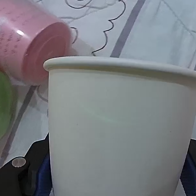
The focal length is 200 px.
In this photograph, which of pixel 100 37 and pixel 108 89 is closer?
pixel 108 89

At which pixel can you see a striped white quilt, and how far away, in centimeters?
[185, 14], 15.4 centimeters

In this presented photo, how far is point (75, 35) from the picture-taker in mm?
174

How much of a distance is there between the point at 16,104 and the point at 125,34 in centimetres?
11.7

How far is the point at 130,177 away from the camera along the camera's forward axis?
0.07 m

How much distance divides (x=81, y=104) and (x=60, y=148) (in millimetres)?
22

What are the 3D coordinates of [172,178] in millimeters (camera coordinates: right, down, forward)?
(32, 37, 78)

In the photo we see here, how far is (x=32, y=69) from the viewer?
0.14m

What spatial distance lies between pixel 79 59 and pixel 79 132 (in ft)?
0.08

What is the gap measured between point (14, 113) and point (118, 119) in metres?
0.14

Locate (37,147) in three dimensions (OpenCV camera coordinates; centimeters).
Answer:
(-3.0, 2.5, 9.4)

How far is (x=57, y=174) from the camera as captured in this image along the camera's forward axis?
8.1cm

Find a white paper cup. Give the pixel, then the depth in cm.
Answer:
[120, 140], 6.6 cm

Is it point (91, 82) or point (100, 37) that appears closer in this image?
point (91, 82)

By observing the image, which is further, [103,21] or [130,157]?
[103,21]

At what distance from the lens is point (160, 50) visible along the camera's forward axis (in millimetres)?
152

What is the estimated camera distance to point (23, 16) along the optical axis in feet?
0.42

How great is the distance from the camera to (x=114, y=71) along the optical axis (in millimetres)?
62

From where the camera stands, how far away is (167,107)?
66 millimetres
